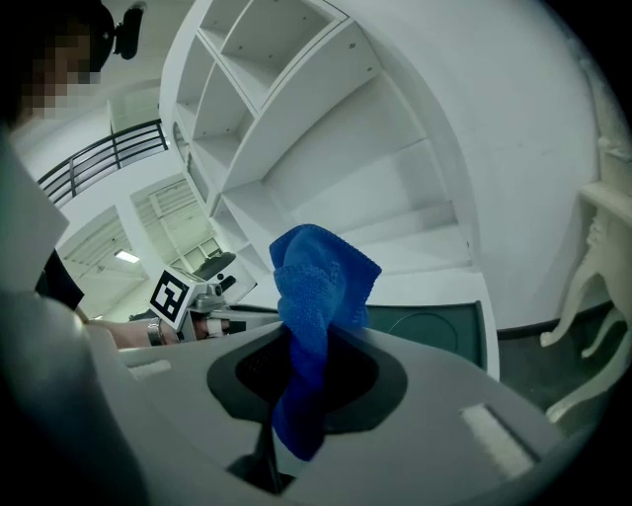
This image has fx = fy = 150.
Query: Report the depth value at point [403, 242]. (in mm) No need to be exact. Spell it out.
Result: Four hundred thirty-seven millimetres.
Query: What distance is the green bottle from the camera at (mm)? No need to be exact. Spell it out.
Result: Not found.
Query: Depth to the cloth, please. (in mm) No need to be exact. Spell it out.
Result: Eighty-nine millimetres.
